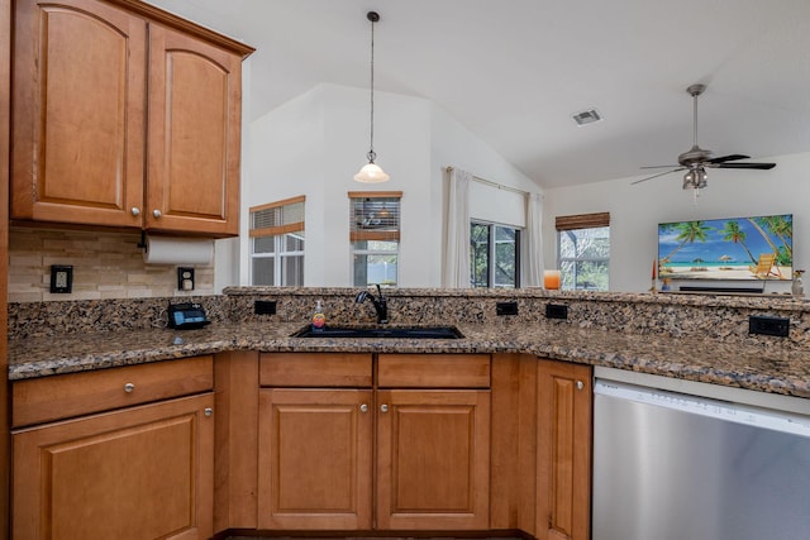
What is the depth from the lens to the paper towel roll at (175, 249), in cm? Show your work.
Edge pixels: (145, 249), (214, 253)
Real size across the view ≈ 32.1 cm
Apparent size = √((214 − 145)² + (253 − 249)²) = 69 px
Focal length ≈ 380 px
Distance = focal length × real size / apparent size = 380 × 32.1 / 69 = 176.8 cm
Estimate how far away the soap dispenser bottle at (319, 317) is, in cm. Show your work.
Edge pixels: (318, 299), (318, 330)
Real size across the view ≈ 15.3 cm
Apparent size = 330 − 299 = 31 px
Distance = focal length × real size / apparent size = 380 × 15.3 / 31 = 187.5 cm
